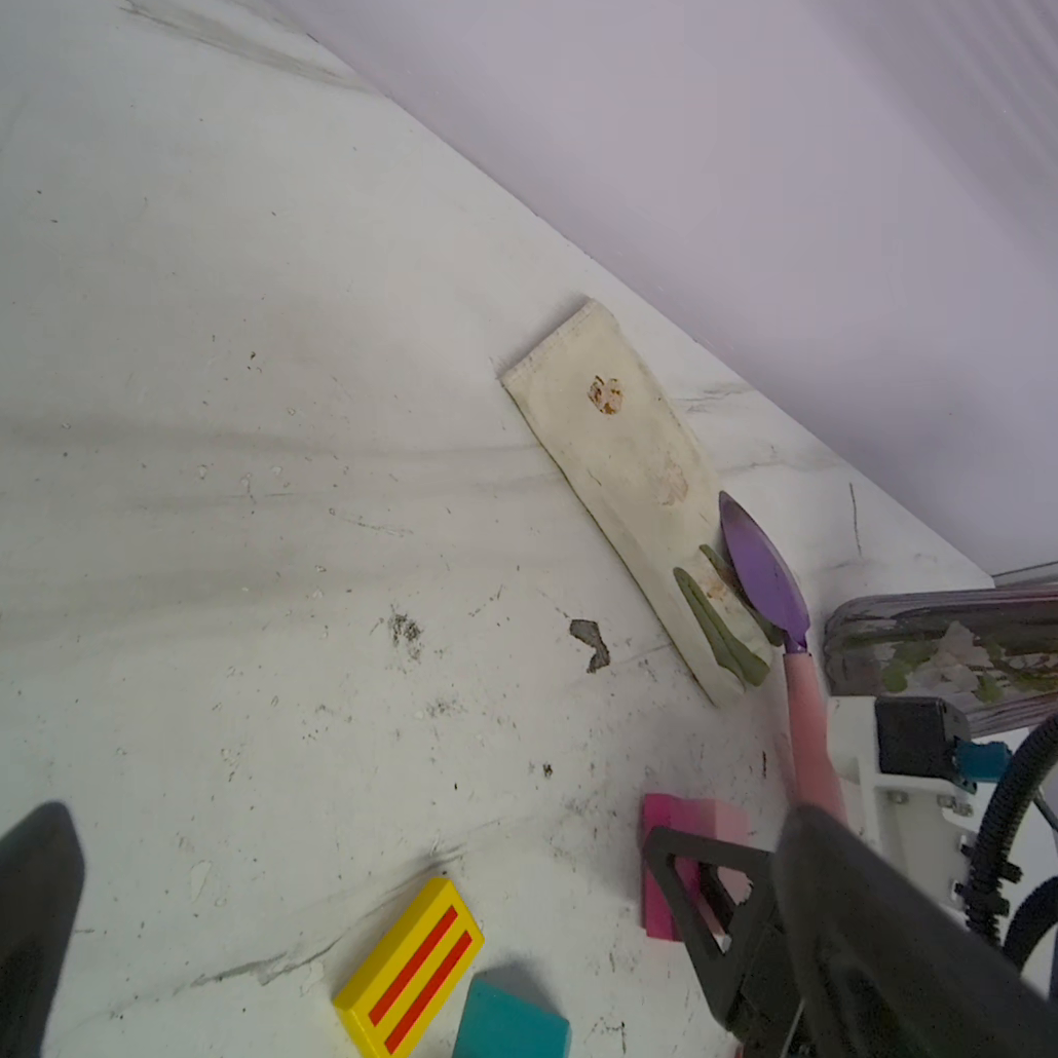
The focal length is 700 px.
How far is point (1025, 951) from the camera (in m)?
0.235
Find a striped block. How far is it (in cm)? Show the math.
Position in the image: (395, 993)
Edges: (374, 948), (444, 1003)
Span in the image = √((444 - 374)² + (1003 - 948)²) = 89 px
Real span ≈ 3.3 cm
Distance from the camera = focal length · real span / span in the image = 700 · 3.3 / 89 = 26.0 cm
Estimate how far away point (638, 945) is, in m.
0.339
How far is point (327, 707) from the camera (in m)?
0.292
